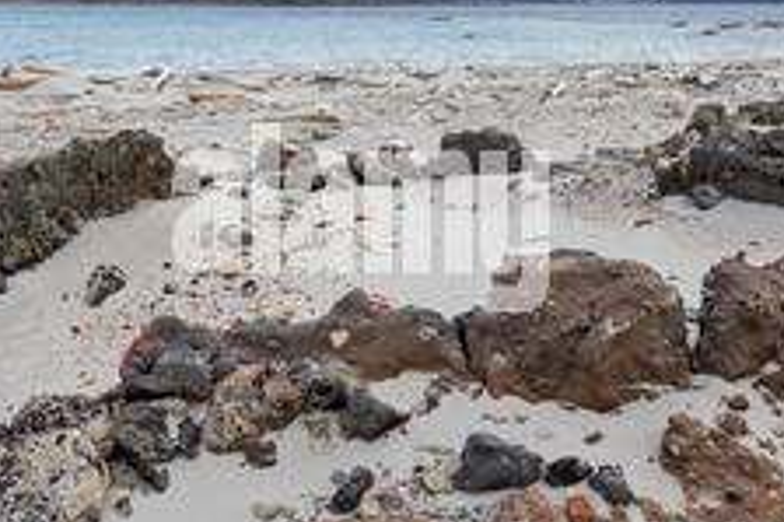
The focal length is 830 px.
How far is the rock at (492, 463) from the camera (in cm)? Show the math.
Opposite edges: (452, 476), (544, 475)
Real size ~ 31.8 cm
Size in the image = sqrt((544 - 452)**2 + (476 - 475)**2) = 92 px
Depth = focal length * real size / size in the image = 830 * 31.8 / 92 = 286.9 cm
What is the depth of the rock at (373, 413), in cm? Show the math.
Opposite edges: (348, 388), (405, 423)
Real size ~ 25.4 cm
Size in the image = sqrt((405 - 348)**2 + (423 - 388)**2) = 67 px
Depth = focal length * real size / size in the image = 830 * 25.4 / 67 = 314.7 cm
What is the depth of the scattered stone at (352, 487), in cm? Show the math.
Opposite edges: (351, 468), (351, 513)
Real size ~ 15.7 cm
Size in the image = 513 - 468 = 45 px
Depth = focal length * real size / size in the image = 830 * 15.7 / 45 = 289.6 cm
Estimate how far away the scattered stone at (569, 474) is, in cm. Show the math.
Opposite edges: (545, 471), (594, 471)
Real size ~ 17.0 cm
Size in the image = 594 - 545 = 49 px
Depth = focal length * real size / size in the image = 830 * 17.0 / 49 = 288.0 cm
